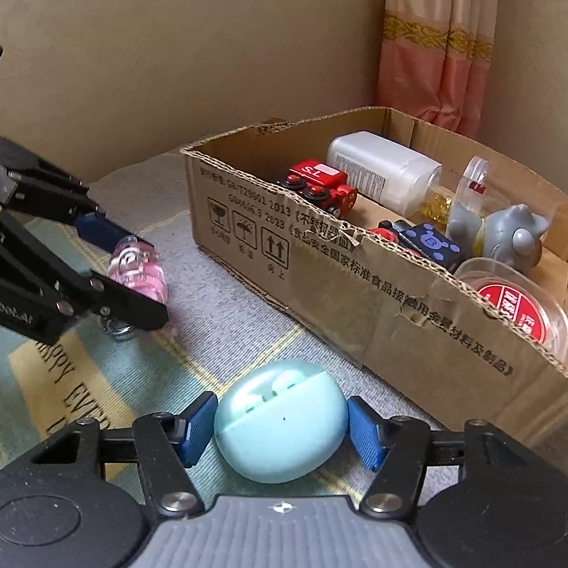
In reality, the mint-green earbud case is 5.1 centimeters wide.
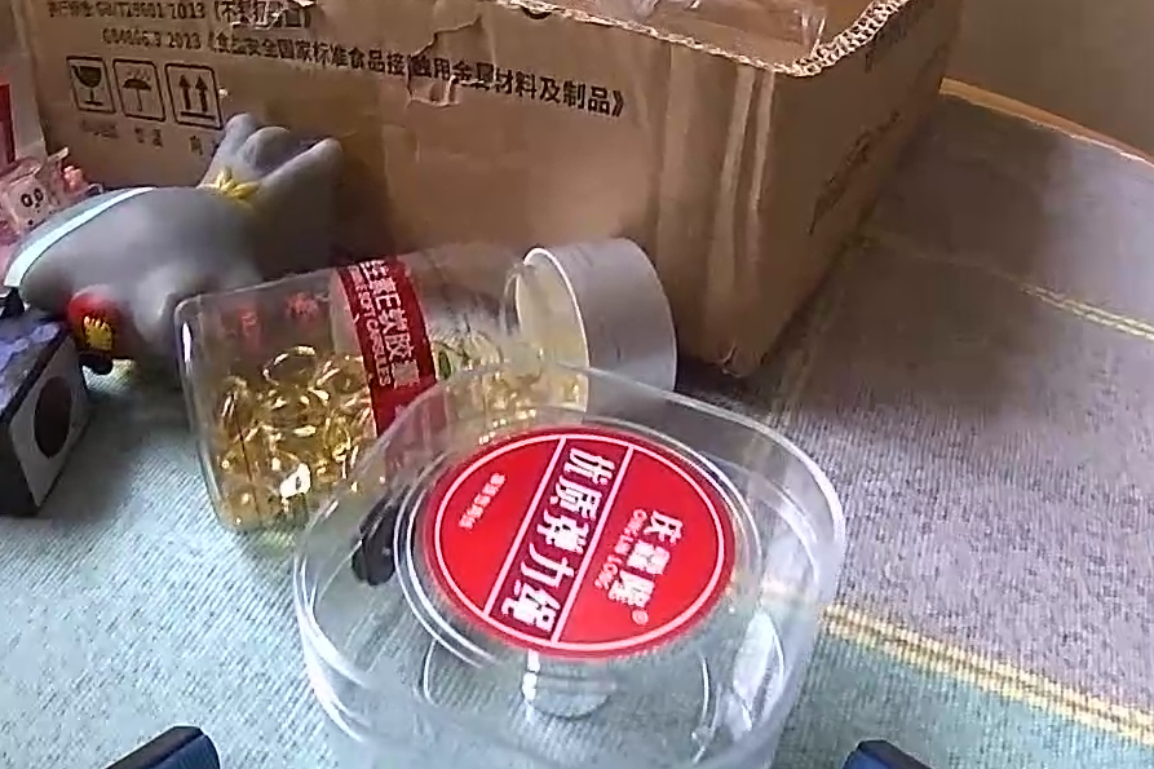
In reality, the red label is 4.5 centimeters wide.
